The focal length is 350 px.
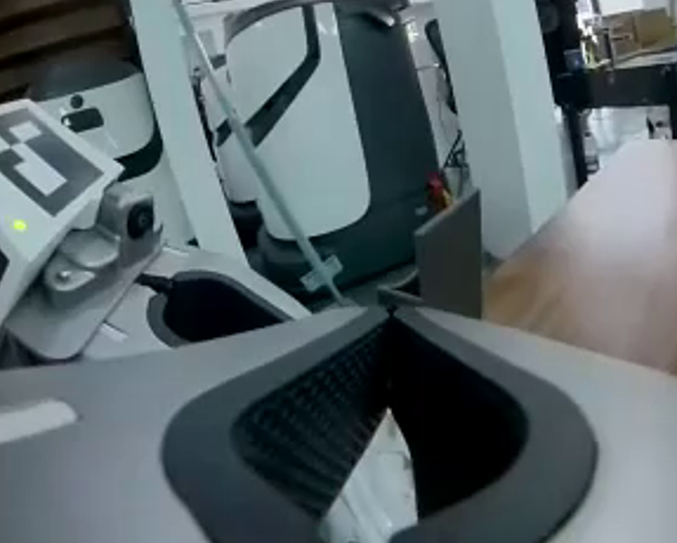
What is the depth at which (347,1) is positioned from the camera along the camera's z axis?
937mm

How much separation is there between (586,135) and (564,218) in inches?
45.37

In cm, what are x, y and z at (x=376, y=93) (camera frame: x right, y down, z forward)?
(11.8, -58.7, 108.0)

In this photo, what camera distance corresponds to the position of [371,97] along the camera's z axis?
108.2cm

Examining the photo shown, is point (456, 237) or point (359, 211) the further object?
point (359, 211)

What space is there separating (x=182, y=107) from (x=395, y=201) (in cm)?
76.3

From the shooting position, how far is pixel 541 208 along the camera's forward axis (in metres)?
0.967

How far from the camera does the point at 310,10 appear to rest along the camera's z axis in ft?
3.051

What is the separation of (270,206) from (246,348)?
4.249ft

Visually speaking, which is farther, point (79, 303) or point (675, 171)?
point (675, 171)

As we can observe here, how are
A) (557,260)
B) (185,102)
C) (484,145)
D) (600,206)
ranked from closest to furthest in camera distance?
(557,260)
(600,206)
(185,102)
(484,145)

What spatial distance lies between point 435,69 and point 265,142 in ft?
8.350

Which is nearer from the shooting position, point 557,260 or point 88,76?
point 557,260

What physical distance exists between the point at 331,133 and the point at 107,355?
107.3 cm

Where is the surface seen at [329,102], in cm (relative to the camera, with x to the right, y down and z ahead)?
(-4.2, -53.0, 105.4)

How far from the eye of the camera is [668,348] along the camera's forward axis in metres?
0.239

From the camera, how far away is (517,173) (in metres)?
0.910

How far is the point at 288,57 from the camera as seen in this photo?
0.986 meters

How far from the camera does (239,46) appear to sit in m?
0.995

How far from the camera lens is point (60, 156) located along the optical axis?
0.456 ft

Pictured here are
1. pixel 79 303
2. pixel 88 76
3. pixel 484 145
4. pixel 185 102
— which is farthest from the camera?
pixel 88 76

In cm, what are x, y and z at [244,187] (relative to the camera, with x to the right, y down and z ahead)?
(-50.7, -42.0, 185.8)

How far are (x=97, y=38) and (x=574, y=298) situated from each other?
8.827 feet
